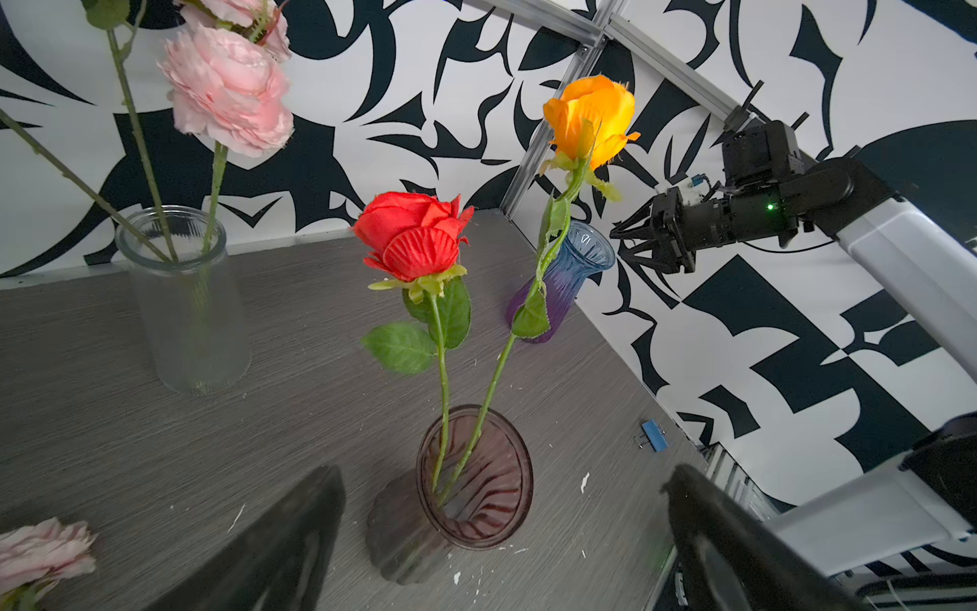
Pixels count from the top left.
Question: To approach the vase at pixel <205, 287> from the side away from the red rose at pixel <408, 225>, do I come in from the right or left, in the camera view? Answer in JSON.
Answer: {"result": "left"}

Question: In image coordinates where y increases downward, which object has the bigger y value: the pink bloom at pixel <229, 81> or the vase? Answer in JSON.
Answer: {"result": "the vase"}

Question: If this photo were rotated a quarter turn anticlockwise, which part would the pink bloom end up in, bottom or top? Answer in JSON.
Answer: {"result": "bottom"}

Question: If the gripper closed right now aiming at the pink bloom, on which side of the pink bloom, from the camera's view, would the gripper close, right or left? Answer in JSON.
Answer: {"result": "right"}

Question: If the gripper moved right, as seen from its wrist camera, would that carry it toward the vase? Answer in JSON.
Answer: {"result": "no"}

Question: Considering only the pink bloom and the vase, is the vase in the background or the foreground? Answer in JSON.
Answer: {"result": "the background"}

